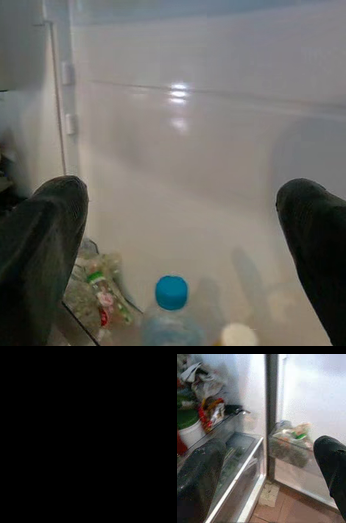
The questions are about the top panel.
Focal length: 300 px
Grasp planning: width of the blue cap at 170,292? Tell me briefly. roughly 30 mm
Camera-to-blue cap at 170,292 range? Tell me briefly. About 262 mm.
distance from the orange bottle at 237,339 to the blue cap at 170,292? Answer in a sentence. I get 64 mm.
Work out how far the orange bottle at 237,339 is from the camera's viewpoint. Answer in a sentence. I'd say 238 mm.
